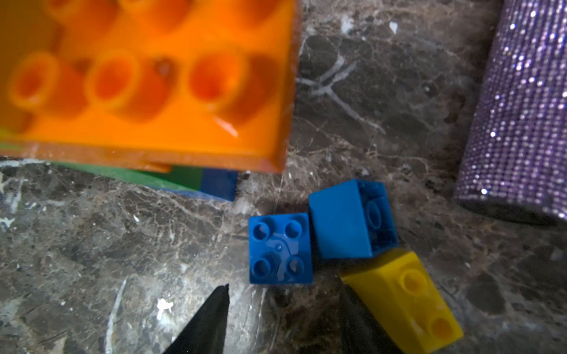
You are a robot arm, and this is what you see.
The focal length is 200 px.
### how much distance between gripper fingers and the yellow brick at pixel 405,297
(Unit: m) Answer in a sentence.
The gap between the jaw tips and the yellow brick at pixel 405,297 is about 0.052 metres.

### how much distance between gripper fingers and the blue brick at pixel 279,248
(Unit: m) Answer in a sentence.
The gap between the jaw tips and the blue brick at pixel 279,248 is about 0.020 metres.

